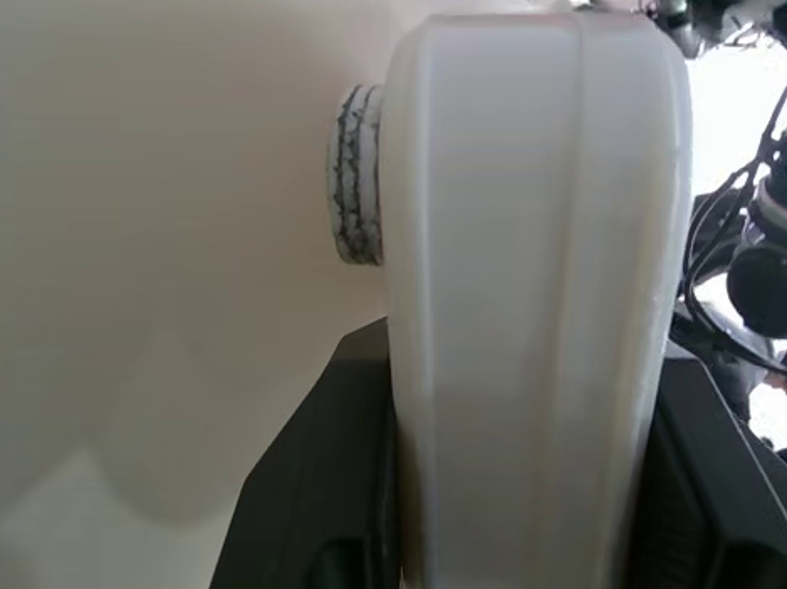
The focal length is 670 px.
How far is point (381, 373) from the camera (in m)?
0.071
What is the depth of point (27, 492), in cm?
8.2
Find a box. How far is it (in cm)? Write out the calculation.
Position in the image: (536, 304)
Edge pixels: (391, 349), (663, 349)
Apparent span = 663 - 391 = 272 px
Physical span ≈ 2.5 cm
Depth = focal length · physical span / apparent span = 670 · 2.5 / 272 = 6.2 cm
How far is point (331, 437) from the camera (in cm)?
6.3
